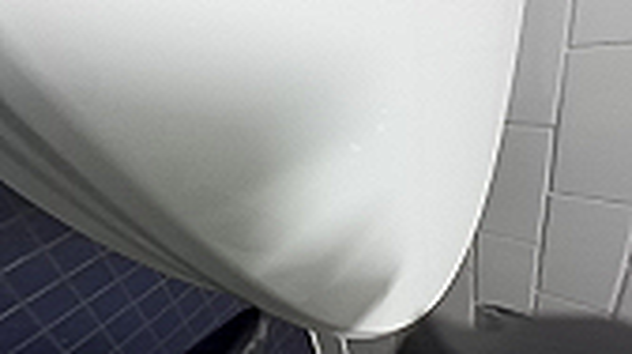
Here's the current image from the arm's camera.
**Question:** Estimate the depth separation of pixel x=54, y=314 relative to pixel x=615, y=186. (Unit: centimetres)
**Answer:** 10.2 cm.

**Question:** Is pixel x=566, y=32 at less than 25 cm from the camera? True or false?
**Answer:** False.

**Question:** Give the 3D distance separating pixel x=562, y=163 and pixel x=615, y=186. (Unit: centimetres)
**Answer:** 5.1 cm.

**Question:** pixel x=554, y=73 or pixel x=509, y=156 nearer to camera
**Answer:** Pixel x=554, y=73.

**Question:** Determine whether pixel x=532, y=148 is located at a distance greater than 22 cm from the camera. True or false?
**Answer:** True.

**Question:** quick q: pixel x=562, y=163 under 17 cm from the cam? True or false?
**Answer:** False.

